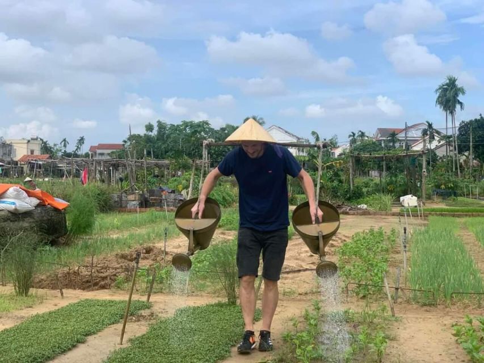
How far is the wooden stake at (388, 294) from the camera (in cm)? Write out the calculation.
Edges: (383, 273), (394, 316)
Real span ≈ 35.8 cm
Span in the image = √((394 − 383)² + (316 − 273)²) = 44 px
Focal length ≈ 510 px
Depth = focal length × real span / span in the image = 510 × 35.8 / 44 = 415.0 cm
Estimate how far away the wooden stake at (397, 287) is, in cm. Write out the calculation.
Edges: (399, 267), (394, 302)
Real span ≈ 32.6 cm
Span in the image = √((399 − 394)² + (302 − 267)²) = 35 px
Depth = focal length × real span / span in the image = 510 × 32.6 / 35 = 475.0 cm
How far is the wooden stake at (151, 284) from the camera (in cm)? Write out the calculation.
Edges: (155, 270), (147, 302)
Real span ≈ 28.7 cm
Span in the image = √((155 − 147)² + (302 − 270)²) = 33 px
Depth = focal length × real span / span in the image = 510 × 28.7 / 33 = 443.5 cm
